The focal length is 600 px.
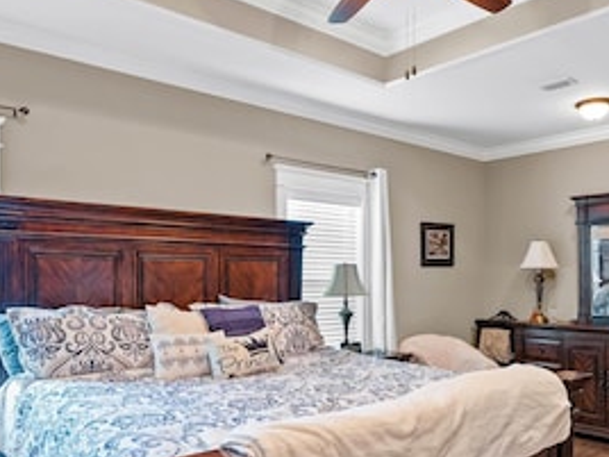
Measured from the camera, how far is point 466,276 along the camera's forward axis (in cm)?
626

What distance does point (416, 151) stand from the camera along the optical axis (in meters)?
5.87

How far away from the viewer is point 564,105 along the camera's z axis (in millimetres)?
4829

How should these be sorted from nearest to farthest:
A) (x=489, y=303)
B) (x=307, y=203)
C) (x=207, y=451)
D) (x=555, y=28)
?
(x=207, y=451) → (x=555, y=28) → (x=307, y=203) → (x=489, y=303)

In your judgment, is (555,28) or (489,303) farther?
(489,303)

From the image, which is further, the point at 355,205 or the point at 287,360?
the point at 355,205

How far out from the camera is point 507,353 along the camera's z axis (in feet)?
18.4

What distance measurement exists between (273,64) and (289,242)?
132 cm

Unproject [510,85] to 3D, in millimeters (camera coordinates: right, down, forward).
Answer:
(1510, -1025, 4358)

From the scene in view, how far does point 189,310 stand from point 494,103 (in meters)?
2.88

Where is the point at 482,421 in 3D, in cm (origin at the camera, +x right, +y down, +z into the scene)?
(72, 78, 232)

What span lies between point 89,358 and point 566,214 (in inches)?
180

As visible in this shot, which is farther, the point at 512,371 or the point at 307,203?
the point at 307,203

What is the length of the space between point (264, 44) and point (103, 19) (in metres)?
0.89

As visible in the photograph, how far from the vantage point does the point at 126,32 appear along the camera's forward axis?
3668 mm

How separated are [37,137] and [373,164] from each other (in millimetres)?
2798

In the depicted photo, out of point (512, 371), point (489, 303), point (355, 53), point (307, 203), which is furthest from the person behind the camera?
point (489, 303)

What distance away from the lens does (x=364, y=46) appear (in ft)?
14.0

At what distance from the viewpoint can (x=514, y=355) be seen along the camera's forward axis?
5.56 meters

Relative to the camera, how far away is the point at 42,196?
3.71 metres

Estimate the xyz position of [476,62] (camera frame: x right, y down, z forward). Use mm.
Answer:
(1133, -1065, 3937)

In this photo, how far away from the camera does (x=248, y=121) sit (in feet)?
15.3

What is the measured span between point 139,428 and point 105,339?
122cm
